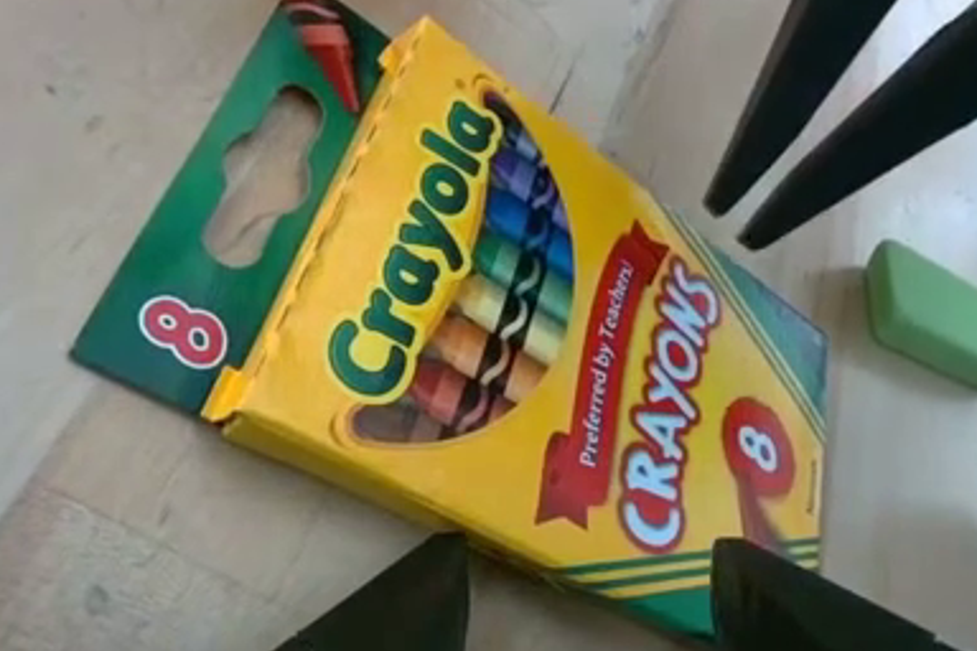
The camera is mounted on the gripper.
If the gripper moved left, as seen from its wrist camera, would that carry it toward the green eraser?
=> no
To tow the green eraser further from the centre of the photo, which side of it should the rope be tied to, left or right?
=> right
